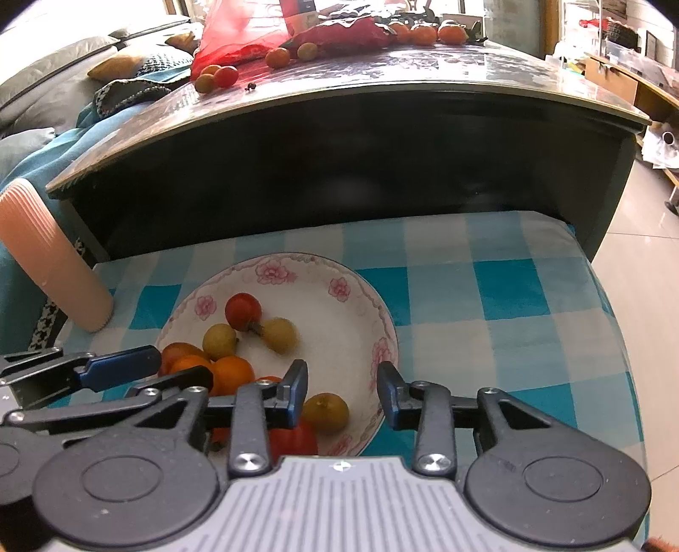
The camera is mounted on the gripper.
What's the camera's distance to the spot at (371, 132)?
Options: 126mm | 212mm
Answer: 212mm
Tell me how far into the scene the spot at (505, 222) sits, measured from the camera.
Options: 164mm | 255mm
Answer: 255mm
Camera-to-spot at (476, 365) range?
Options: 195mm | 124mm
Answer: 195mm
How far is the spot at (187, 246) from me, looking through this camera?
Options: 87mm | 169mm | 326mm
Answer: 326mm
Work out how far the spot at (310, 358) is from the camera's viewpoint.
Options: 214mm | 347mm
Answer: 214mm
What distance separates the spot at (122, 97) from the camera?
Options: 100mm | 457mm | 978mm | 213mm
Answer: 457mm
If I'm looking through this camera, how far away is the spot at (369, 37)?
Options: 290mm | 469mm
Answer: 290mm
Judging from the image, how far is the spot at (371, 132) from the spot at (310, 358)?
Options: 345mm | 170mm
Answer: 170mm
